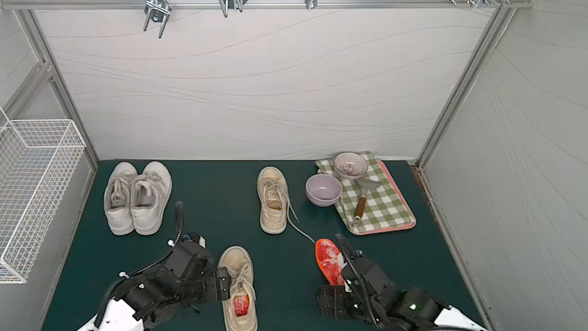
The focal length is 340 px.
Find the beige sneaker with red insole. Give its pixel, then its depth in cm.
(271, 181), 107.9 cm
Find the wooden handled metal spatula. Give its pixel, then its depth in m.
(367, 186), 1.136 m
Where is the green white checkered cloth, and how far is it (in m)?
(377, 210), 1.099 m
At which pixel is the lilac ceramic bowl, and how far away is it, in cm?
(322, 189), 112.5 cm
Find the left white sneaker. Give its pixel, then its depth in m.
(117, 200), 1.040 m
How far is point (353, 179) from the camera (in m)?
1.180
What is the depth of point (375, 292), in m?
0.597
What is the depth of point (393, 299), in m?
0.608
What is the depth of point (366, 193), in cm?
112.1
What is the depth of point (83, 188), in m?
1.197
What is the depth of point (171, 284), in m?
0.589
